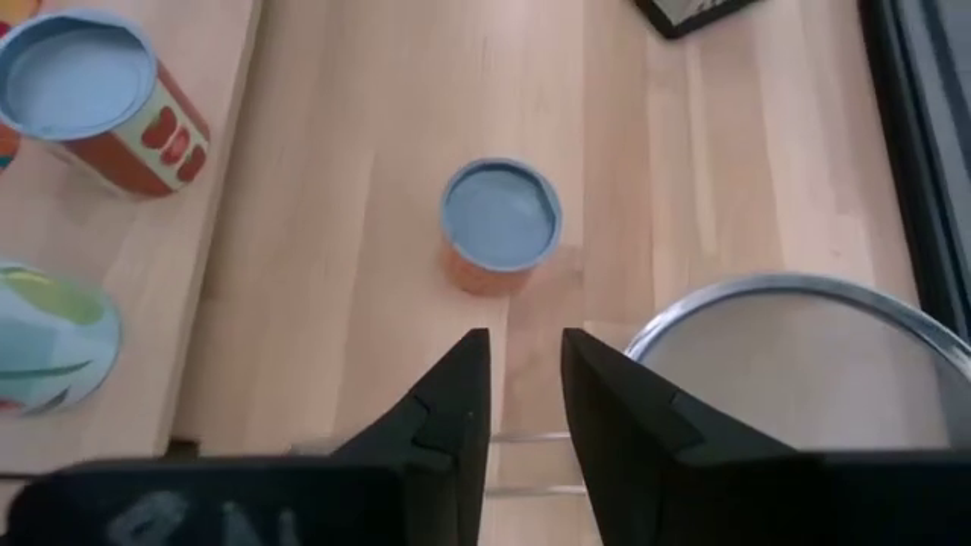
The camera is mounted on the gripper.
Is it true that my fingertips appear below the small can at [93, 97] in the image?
Yes.
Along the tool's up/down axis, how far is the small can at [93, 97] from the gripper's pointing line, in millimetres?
53 millimeters up.
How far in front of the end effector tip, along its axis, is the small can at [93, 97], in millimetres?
Around 124 millimeters.
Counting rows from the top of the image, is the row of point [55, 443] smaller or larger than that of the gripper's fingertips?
Larger.
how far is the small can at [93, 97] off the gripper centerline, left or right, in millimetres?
178 millimeters to the left.
